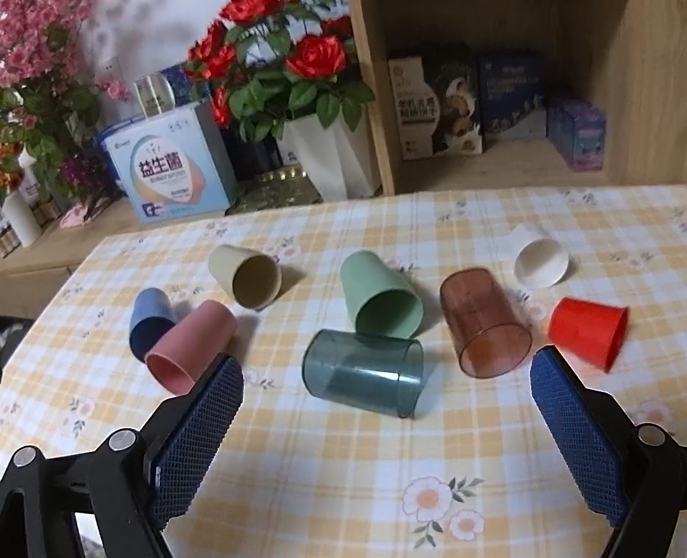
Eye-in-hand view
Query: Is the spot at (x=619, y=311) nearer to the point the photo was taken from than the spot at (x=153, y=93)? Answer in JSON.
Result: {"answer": true}
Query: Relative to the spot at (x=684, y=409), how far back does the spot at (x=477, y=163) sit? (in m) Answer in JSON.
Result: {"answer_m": 0.492}
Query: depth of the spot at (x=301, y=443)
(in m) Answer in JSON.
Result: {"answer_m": 0.335}
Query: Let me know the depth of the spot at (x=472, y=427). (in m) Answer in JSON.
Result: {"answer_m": 0.309}
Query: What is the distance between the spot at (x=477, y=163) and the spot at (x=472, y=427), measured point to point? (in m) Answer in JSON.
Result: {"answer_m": 0.579}
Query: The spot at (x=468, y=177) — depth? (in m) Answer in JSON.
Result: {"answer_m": 0.698}
